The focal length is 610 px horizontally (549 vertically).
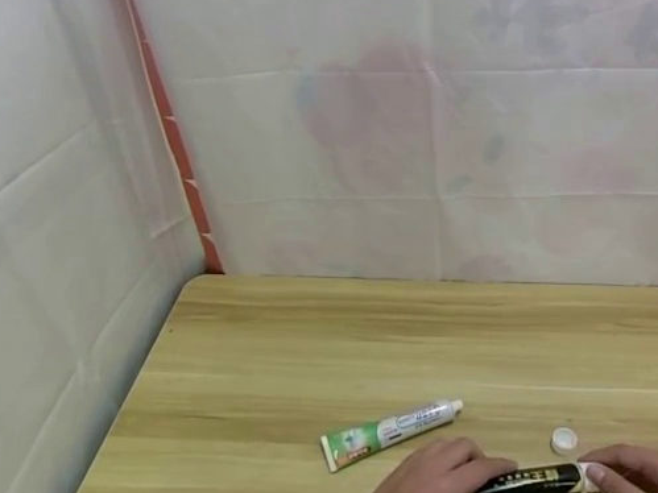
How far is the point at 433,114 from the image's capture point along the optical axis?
2.211 ft

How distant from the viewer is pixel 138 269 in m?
0.840

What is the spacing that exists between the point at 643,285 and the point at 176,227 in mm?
669

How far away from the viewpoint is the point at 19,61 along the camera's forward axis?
582mm

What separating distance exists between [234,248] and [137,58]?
12.79 inches

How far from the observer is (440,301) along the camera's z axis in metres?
0.875

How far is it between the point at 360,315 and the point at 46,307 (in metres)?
0.375

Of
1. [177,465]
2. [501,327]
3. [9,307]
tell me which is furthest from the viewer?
[501,327]

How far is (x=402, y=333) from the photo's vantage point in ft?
2.752

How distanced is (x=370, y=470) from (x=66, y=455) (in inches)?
12.69

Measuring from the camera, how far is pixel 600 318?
2.644 ft

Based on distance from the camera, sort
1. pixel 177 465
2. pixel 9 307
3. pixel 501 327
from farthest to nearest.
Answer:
pixel 501 327 > pixel 177 465 > pixel 9 307

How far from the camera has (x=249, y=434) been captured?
2.461 feet

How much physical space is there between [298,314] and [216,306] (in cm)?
11.9

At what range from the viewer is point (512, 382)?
0.755 m

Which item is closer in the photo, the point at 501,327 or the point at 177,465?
the point at 177,465

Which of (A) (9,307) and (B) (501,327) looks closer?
(A) (9,307)

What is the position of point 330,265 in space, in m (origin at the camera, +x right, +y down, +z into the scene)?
(0.005, 0.029, 0.909)

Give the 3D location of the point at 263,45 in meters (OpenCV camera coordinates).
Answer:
(-0.069, -0.236, 0.642)

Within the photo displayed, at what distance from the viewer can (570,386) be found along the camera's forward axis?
2.428 feet

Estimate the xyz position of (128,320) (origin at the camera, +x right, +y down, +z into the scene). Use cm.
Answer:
(-24.4, 9.9, 83.2)

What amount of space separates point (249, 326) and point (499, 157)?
425 mm

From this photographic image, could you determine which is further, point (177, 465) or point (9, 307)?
point (177, 465)
